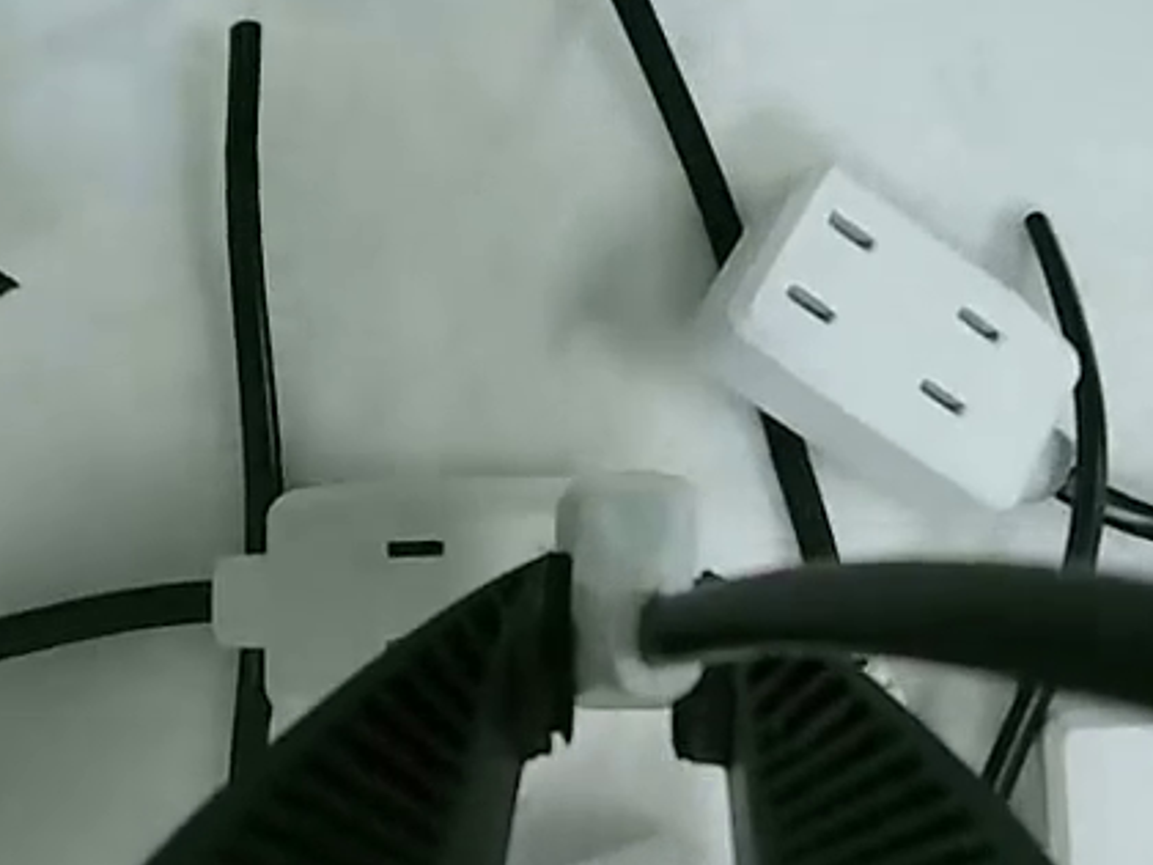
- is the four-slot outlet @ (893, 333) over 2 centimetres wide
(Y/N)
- Y
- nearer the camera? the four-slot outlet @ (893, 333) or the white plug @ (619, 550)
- the white plug
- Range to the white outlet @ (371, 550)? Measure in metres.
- 0.170 metres
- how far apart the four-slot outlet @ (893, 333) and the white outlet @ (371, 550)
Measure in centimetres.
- 7.6 centimetres
